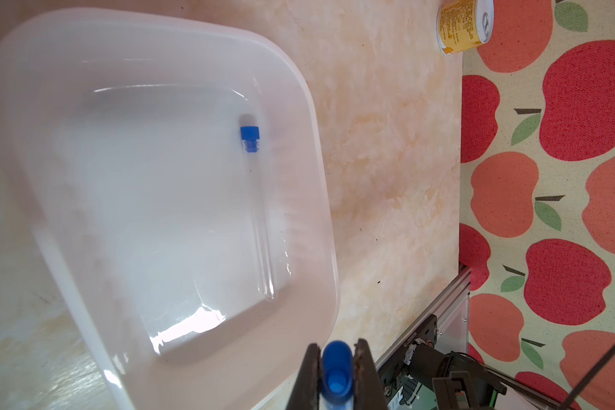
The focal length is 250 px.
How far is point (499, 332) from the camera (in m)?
0.660
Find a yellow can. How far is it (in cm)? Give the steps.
Location: (464, 18)
Edge pixels: (437, 26), (492, 26)
Span in pixels = 492 - 437 = 55 px
True span ≈ 9.2 cm
Distance from the camera = focal length × true span / span in pixels = 250 × 9.2 / 55 = 41.8 cm
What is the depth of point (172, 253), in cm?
19.4
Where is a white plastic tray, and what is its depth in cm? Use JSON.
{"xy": [120, 95], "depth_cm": 16.3}
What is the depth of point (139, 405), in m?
0.141
